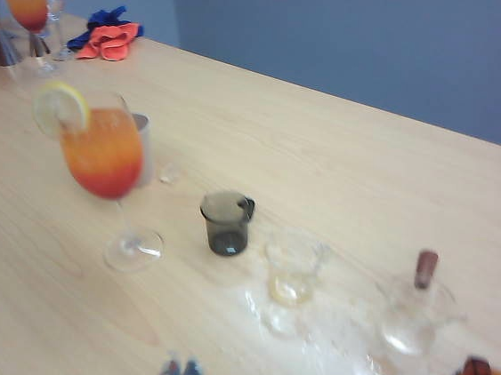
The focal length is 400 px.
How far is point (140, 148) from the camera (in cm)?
40.5
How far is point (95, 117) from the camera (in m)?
0.378
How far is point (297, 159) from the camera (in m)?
0.636
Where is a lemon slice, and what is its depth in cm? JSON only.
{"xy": [60, 109], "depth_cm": 38.0}
